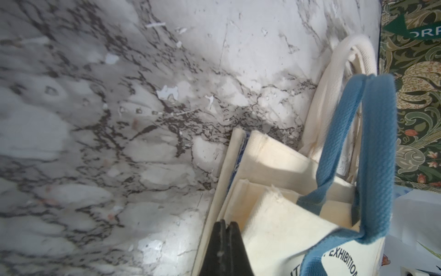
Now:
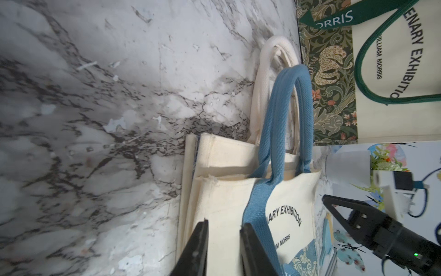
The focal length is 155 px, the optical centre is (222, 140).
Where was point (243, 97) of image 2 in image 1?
[303, 100]
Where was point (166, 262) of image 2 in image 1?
[184, 259]
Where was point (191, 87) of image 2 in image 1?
[250, 74]
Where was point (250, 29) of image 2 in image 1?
[325, 26]
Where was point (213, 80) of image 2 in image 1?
[274, 73]
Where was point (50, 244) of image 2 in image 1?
[82, 197]
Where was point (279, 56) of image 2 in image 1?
[351, 63]
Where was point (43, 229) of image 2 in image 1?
[79, 179]
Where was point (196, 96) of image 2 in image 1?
[253, 84]
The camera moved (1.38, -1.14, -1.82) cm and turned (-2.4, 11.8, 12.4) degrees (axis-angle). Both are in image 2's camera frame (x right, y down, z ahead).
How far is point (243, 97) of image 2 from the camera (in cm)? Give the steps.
Same point in image 1: (303, 100)
Lens distortion: small
Without the rotation = (303, 100) rotated by (2.4, -11.8, -12.4) degrees = (257, 84)
Shift in x = 257 − 243 = 14 px
Pixels from centre = 257 − 222 = 35 px
Depth = (focal length × move right − pixels from centre × move ahead) / shift = (155 × 1.38 − 35 × (-1.82)) / 14 = (213.9 − (-63.7)) / 14 = 277.6 / 14 = 19.8 cm
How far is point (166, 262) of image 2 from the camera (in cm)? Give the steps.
Same point in image 1: (184, 259)
Lens distortion: small, but non-square pixels can throw off triangulation
Depth ≈ 12.2 cm
